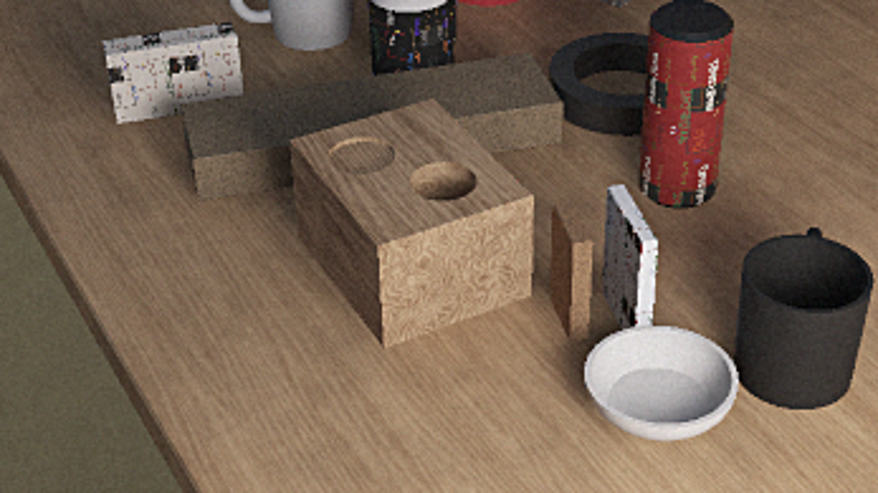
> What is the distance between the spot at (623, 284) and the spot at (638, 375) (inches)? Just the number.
2.2
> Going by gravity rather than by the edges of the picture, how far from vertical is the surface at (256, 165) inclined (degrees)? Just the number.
1
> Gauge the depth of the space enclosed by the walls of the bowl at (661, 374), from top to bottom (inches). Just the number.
0.8
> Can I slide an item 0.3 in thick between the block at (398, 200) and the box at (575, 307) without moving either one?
yes
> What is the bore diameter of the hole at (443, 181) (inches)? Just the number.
1.6
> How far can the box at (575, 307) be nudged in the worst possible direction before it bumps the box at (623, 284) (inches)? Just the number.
0.9
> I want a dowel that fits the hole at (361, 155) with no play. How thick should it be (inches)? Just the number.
1.6
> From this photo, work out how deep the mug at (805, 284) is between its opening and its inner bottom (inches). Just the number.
2.8
